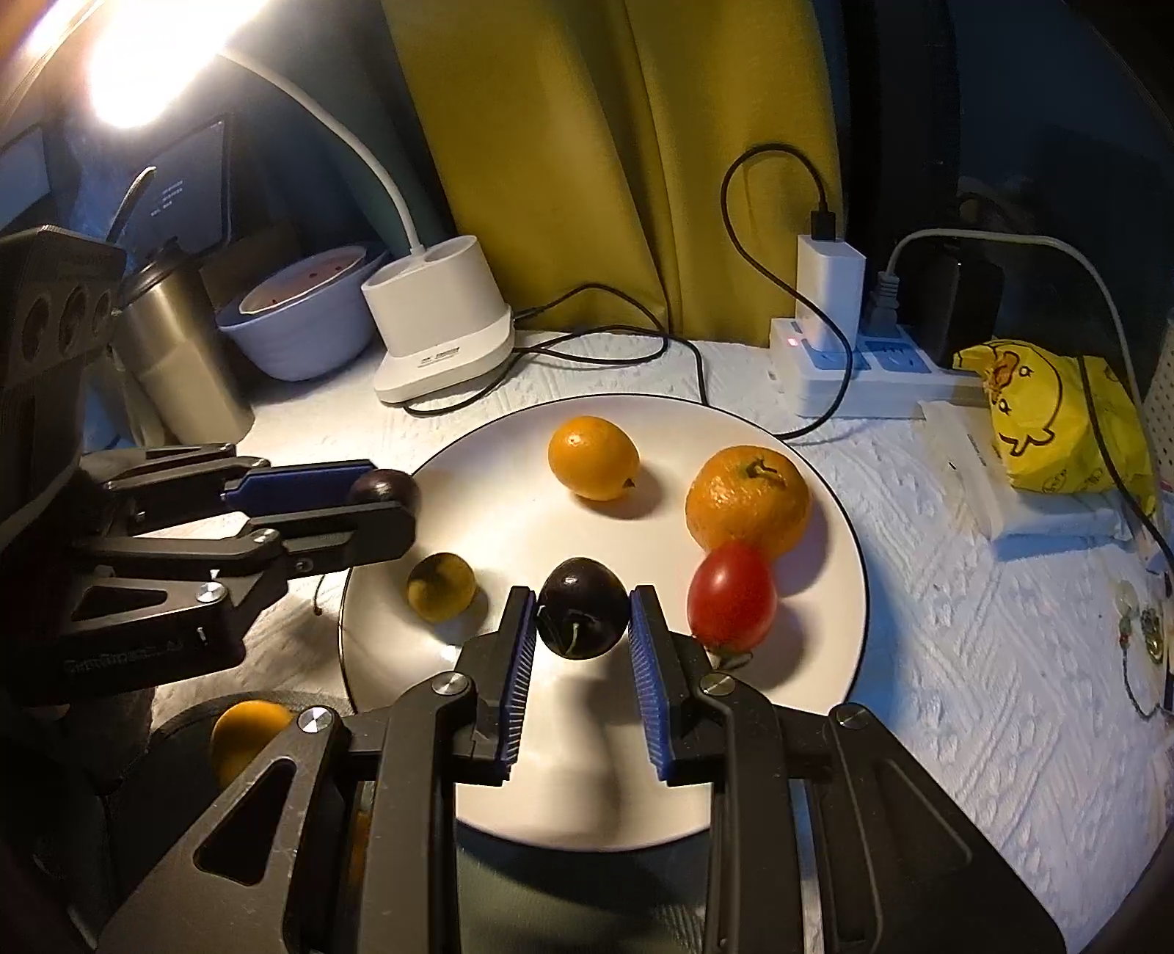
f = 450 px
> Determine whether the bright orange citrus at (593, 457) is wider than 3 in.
No.
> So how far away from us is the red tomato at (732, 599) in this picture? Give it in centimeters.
The red tomato at (732, 599) sits about 12 cm away.
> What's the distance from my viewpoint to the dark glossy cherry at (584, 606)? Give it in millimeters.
Close to 113 mm.
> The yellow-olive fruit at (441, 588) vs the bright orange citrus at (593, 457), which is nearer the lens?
It looks like the yellow-olive fruit is nearer.
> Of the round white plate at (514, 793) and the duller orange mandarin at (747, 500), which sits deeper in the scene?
It's the duller orange mandarin.
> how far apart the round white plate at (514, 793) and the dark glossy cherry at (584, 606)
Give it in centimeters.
Best guess: 6 cm.
